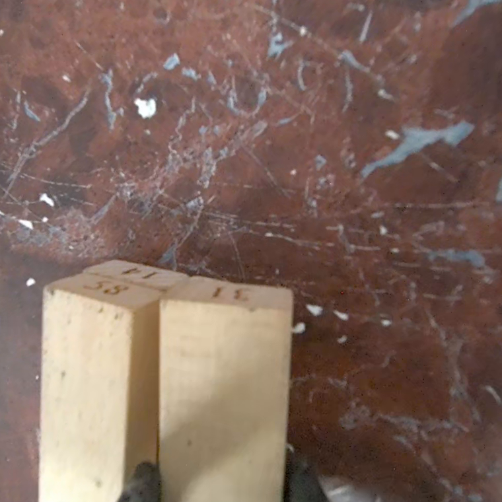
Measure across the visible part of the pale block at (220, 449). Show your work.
True span ≈ 2.4 cm
Edge pixels: (159, 449), (284, 451)
Apparent span = √((284 - 159)² + (451 - 449)²) = 125 px
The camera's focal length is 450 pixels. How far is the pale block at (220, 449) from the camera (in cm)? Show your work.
Distance from the camera = focal length × true span / apparent span = 450 × 2.4 / 125 = 8.6 cm
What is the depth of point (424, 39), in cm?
9.1
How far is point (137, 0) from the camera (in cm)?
11.5
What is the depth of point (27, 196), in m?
0.14
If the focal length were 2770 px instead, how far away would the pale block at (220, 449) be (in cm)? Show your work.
Distance from the camera = focal length × true span / apparent span = 2770 × 2.4 / 125 = 53.2 cm
